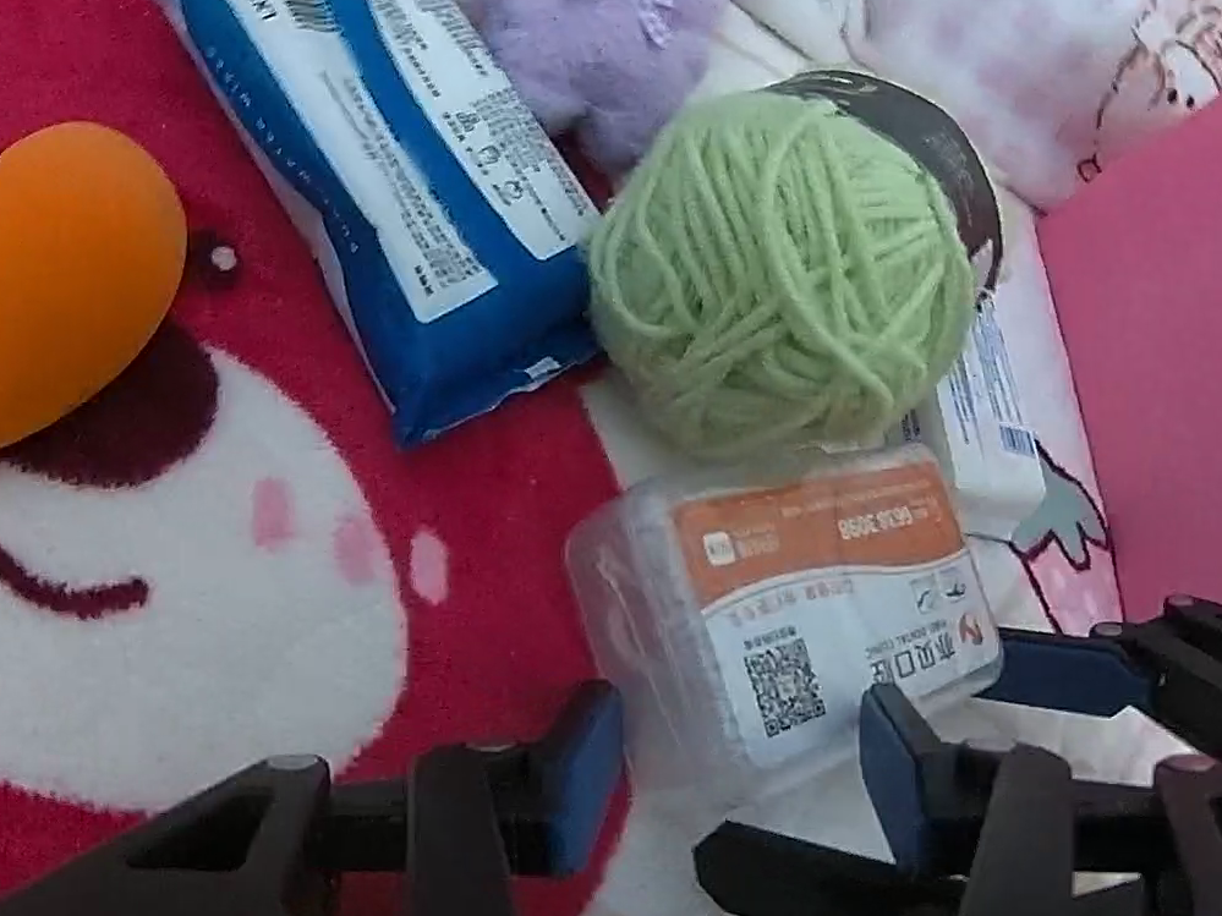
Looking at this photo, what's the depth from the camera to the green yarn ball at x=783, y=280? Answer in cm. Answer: Estimated at 14.7 cm.
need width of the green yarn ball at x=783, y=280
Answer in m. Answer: Somewhere near 0.067 m.
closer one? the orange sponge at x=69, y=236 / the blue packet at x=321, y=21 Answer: The orange sponge is nearer.
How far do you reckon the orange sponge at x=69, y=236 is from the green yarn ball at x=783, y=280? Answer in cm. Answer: Estimated: 11.2 cm.
